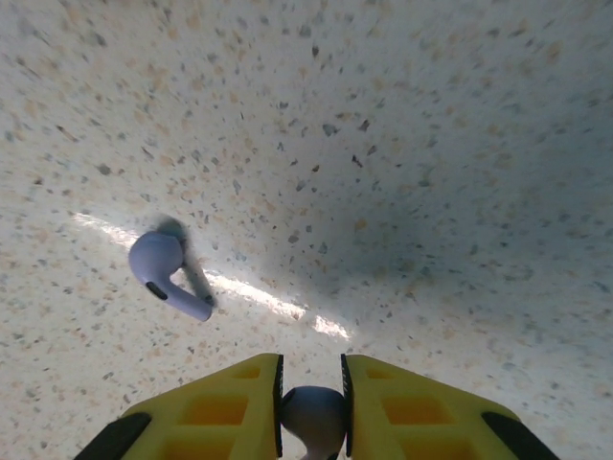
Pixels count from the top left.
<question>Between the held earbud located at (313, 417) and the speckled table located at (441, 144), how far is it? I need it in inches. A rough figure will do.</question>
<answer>3 in.</answer>
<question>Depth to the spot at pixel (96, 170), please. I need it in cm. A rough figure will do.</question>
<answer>12 cm.</answer>
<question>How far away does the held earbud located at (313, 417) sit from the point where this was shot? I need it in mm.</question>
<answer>87 mm.</answer>
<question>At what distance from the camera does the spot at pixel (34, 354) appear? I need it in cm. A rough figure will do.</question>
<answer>14 cm.</answer>
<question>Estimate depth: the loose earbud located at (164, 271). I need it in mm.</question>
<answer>113 mm.</answer>
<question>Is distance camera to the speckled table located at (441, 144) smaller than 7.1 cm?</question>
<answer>No.</answer>
